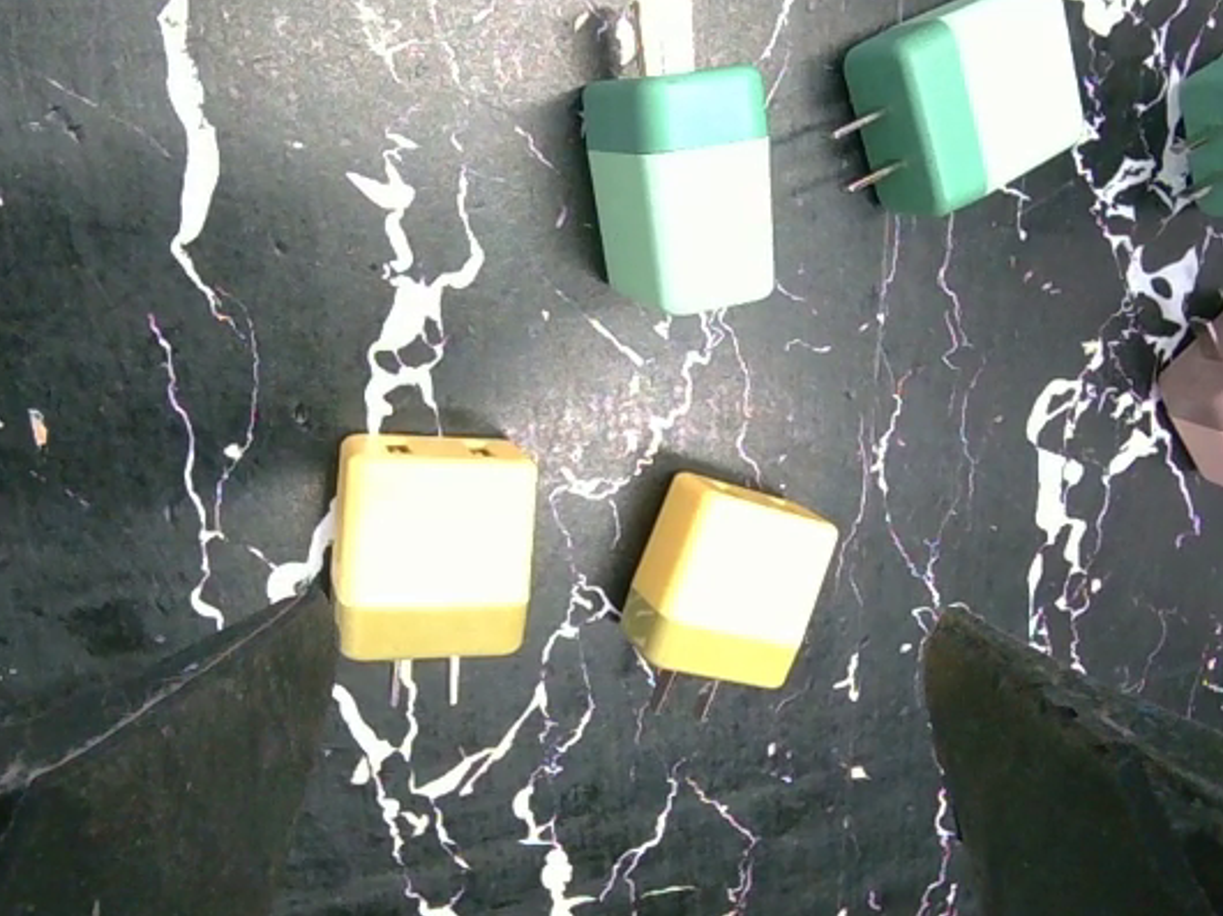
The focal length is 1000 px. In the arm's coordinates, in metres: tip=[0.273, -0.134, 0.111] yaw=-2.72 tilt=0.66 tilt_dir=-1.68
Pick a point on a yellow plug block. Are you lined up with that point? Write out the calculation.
Yellow plug block: pixel (434, 492)
Going straight down, the gripper lands at: (501, 476)
Offset right in the picture ≈ -0.015 m
Offset up in the picture ≈ -0.001 m
Picture right, in the arm's axes = (cos(yaw), sin(yaw)) = (cos(-2.72), sin(-2.72)) = (-0.912, -0.409)
Picture up, in the arm's axes = (-sin(yaw), cos(yaw)) = (0.409, -0.912)
Move = offset right * picture right + offset up * picture up = -0.015 * (-0.912, -0.409) + (-0.001) * (0.409, -0.912) = (0.013, 0.007) m
New position = tip + move = (0.273, -0.134) + (0.013, 0.007) = (0.286, -0.127) m
Distance to move = sqrt(0.013^2 + 0.007^2) = 0.015 m
Lined up (within 0.02 m)? 0.015 < 0.02, so yes
